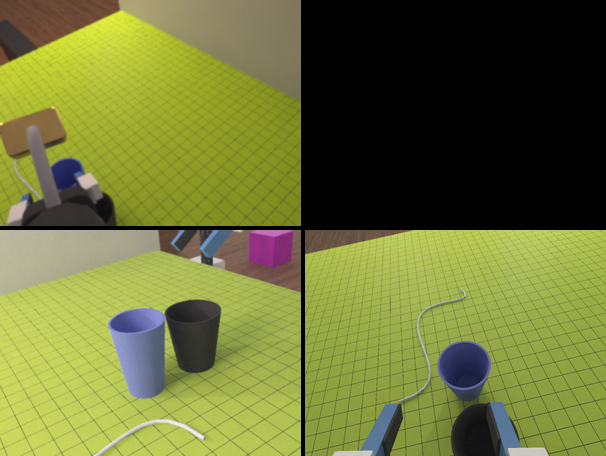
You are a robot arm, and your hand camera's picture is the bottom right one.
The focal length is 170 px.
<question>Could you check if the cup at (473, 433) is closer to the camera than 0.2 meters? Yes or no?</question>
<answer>No</answer>
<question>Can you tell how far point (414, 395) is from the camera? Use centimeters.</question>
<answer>33.2 centimeters, roughly.</answer>
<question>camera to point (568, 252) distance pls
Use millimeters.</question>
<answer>Roughly 518 millimeters.</answer>
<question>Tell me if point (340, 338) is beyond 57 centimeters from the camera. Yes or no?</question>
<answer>No</answer>
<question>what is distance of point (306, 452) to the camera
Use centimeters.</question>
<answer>Roughly 30.4 centimeters from the viewpoint.</answer>
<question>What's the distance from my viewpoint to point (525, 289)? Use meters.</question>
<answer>The depth is 0.456 meters.</answer>
